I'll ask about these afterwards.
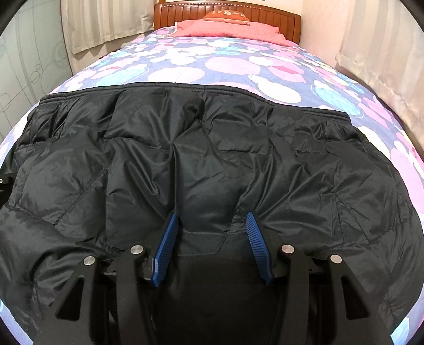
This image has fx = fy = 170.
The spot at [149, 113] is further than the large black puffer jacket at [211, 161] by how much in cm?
2.0 centimetres, approximately.
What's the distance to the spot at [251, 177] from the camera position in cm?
Roughly 12.1 centimetres.
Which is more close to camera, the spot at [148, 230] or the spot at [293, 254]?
The spot at [293, 254].
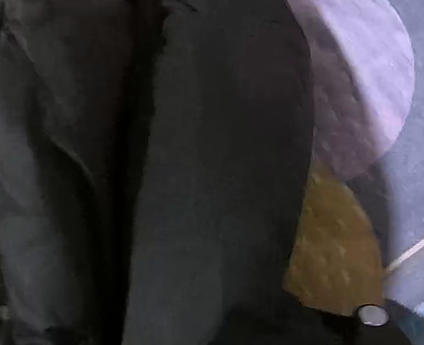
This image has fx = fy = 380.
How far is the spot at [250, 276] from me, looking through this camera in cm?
Close to 7.3 centimetres.
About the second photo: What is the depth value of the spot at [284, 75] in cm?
I'd estimate 9.0 centimetres.
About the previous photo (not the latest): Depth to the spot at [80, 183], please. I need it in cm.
The camera is 10.8 centimetres from the spot at [80, 183].
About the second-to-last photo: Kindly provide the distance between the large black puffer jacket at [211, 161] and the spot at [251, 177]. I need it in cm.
Straight line: 3.2 centimetres.
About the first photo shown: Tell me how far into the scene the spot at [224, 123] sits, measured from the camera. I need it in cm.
It's about 15.3 centimetres away.
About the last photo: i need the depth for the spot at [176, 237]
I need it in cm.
Somewhere near 7.5 centimetres.
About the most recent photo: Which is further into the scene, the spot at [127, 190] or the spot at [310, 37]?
Looks like the spot at [310, 37].
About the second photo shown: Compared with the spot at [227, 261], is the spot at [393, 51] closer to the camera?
Nope.
